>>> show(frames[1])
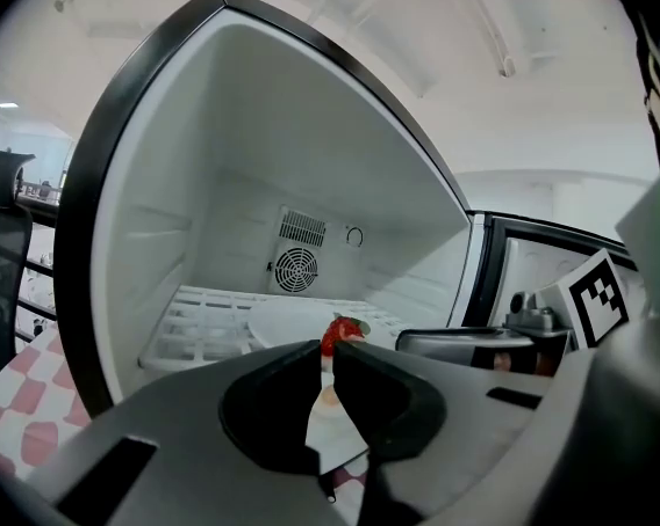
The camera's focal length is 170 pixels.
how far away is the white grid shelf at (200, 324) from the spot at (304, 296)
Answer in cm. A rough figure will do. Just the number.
20
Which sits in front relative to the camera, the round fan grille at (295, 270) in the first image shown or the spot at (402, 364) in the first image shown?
spot at (402, 364) in the first image shown
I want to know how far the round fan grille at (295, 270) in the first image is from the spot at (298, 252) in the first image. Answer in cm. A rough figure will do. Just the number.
3
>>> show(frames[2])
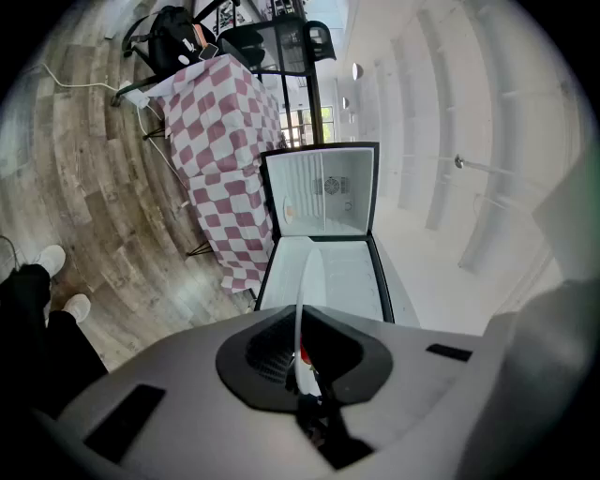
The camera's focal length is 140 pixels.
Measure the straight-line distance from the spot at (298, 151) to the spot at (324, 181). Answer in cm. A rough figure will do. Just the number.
27
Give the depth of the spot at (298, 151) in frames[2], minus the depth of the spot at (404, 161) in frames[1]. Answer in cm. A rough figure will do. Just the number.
34
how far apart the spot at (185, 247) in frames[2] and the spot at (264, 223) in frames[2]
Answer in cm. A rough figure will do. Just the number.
76
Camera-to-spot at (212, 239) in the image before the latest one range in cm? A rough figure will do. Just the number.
22
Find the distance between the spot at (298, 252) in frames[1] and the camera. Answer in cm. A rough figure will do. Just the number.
30
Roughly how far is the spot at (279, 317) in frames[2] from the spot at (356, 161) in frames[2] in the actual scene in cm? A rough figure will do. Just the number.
76
